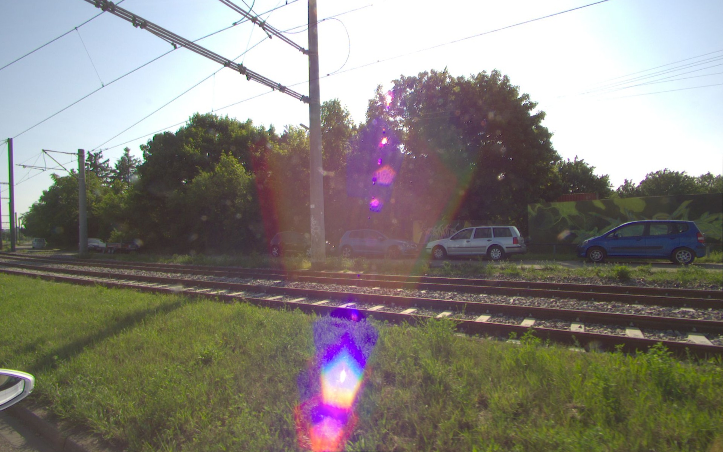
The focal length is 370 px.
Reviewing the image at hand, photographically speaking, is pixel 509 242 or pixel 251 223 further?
pixel 251 223

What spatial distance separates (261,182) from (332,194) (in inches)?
360

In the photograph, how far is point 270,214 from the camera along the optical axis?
25606 mm

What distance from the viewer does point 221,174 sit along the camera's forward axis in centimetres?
2735

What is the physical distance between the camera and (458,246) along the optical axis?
1630 centimetres

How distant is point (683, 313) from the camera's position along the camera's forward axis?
18.3ft

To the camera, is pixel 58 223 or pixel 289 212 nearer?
pixel 289 212

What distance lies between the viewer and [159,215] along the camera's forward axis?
105 feet

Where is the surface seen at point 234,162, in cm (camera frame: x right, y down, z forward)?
(-971, -513, 2813)

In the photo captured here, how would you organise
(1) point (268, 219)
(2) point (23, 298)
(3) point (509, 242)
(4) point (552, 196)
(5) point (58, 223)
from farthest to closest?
(5) point (58, 223), (4) point (552, 196), (1) point (268, 219), (3) point (509, 242), (2) point (23, 298)

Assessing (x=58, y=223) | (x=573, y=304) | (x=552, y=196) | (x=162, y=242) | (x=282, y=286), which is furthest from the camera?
(x=58, y=223)

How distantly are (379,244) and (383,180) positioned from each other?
296 inches

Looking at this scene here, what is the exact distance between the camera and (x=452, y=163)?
33.5 m

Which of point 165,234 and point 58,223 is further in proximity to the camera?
point 58,223

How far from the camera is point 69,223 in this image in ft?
159

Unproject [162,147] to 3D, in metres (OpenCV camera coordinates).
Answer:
(-18.26, -7.47, 33.84)

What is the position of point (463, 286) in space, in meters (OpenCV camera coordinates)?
(2.60, 1.33, 9.47)

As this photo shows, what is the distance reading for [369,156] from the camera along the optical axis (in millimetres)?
23088

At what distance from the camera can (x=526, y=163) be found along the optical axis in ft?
110

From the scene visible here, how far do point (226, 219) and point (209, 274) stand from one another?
48.3 feet

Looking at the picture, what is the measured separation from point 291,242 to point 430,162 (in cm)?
1623

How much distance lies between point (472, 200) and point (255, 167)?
20.2 meters

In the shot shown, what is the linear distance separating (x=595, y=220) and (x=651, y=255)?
10.1 meters
